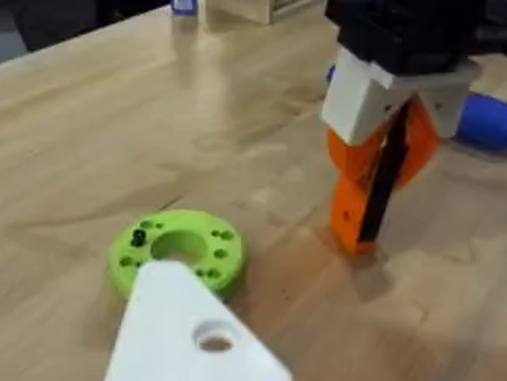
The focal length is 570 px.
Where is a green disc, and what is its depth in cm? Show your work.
Location: (188, 236)
Edges: (111, 252), (243, 254)
Size in pixels = √((243 - 111)² + (254 - 252)²) = 132 px
Physical size ≈ 8.7 cm
Depth = focal length × physical size / size in pixels = 570 × 8.7 / 132 = 37.6 cm
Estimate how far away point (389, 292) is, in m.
0.397
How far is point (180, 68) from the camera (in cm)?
65.4
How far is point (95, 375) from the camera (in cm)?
33.1
